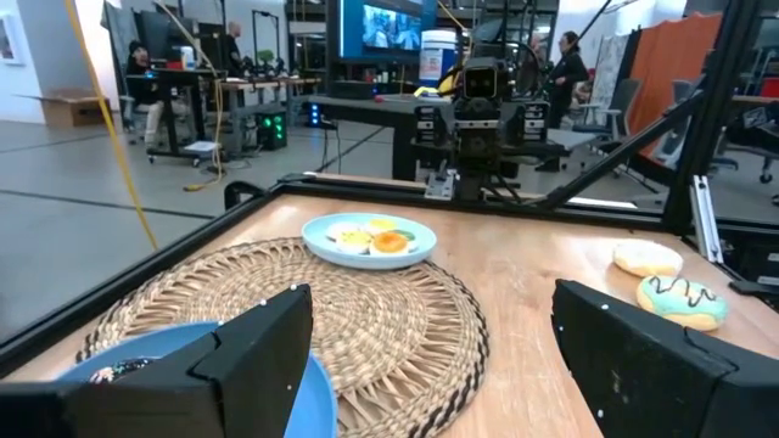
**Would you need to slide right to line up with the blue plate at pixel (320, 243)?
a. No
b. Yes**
a.

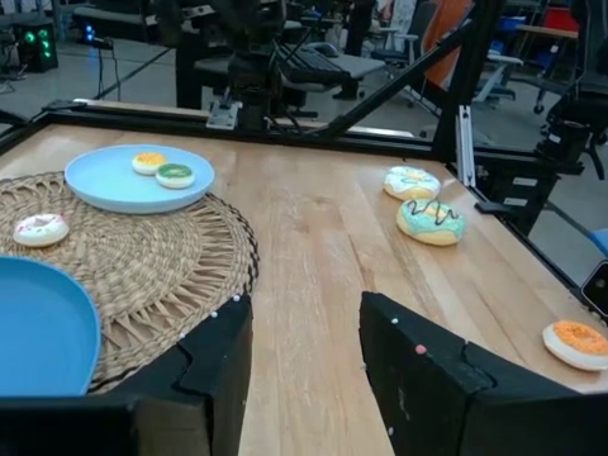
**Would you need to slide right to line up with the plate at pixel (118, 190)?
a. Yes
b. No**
b.

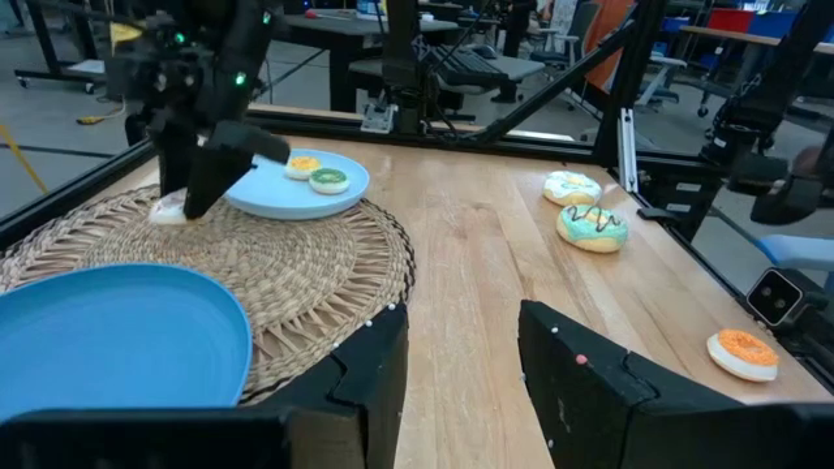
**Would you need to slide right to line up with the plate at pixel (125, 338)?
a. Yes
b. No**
b.

